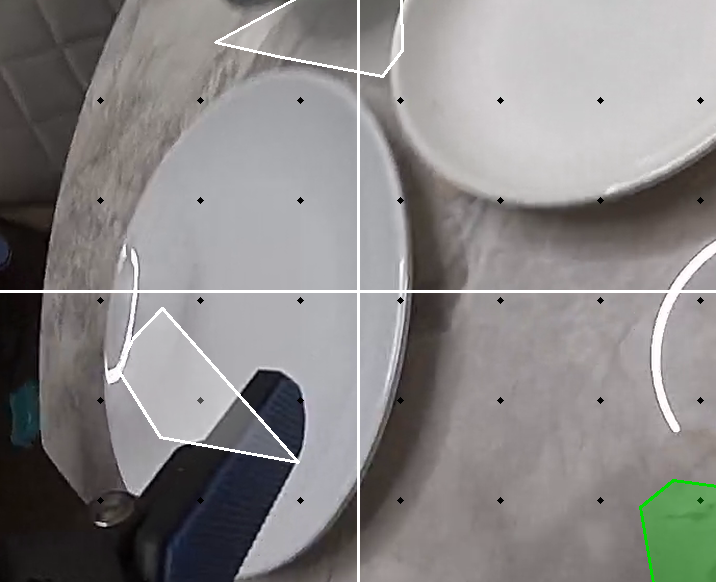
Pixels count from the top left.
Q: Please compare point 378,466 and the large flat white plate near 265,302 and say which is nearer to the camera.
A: Comparing point 378,466 and the large flat white plate near 265,302, the smaller distance from the camera belongs to point 378,466.
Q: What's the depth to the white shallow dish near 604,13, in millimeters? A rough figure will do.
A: The white shallow dish near 604,13 lies at roughly 198 mm from the camera.
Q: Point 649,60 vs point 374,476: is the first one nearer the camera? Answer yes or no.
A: yes
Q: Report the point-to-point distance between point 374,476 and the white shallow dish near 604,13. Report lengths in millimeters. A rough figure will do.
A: From point 374,476 to the white shallow dish near 604,13 it is 188 mm.
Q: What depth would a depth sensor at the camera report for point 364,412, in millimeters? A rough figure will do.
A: The image puts point 364,412 at a depth of 210 mm.
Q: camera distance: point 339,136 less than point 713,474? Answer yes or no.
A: no
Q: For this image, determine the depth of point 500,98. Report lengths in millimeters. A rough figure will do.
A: Point 500,98 is at a depth of 223 mm.
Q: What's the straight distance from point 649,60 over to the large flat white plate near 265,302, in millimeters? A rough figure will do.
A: A straight line from point 649,60 to the large flat white plate near 265,302 would be 194 mm long.
